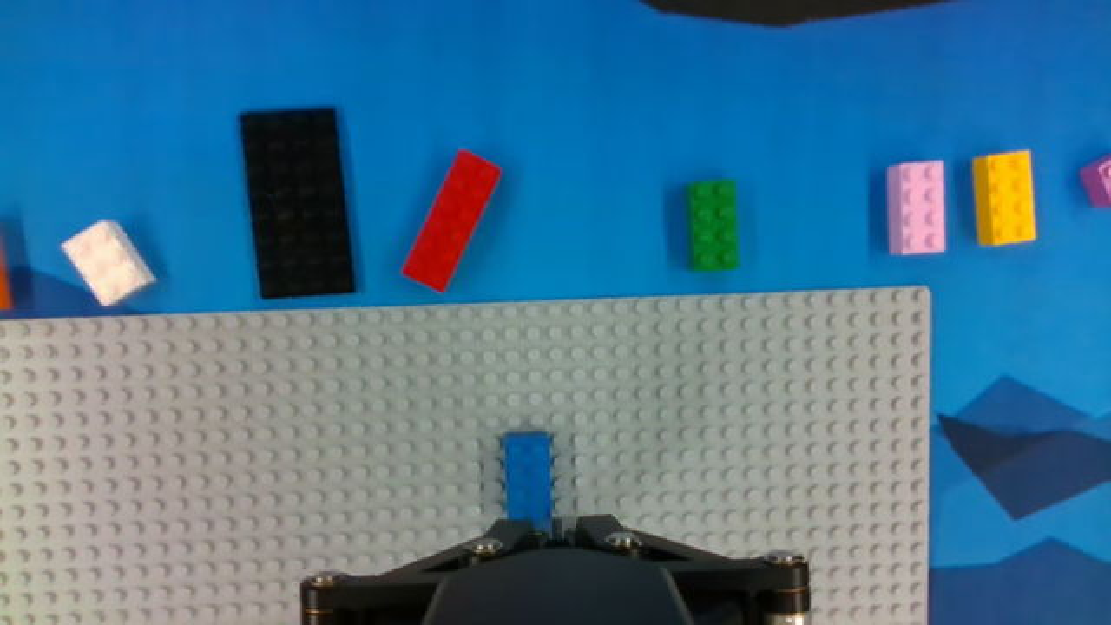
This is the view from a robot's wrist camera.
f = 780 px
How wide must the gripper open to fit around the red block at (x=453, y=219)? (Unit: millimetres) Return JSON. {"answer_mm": 16}
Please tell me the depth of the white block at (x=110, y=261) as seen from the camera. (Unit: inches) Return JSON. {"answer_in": 10.3}
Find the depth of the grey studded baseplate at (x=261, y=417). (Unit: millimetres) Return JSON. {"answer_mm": 275}
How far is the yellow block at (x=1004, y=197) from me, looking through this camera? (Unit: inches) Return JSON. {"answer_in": 11.2}
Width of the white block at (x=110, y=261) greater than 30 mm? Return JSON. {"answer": false}
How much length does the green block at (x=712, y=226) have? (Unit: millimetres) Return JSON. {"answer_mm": 31}
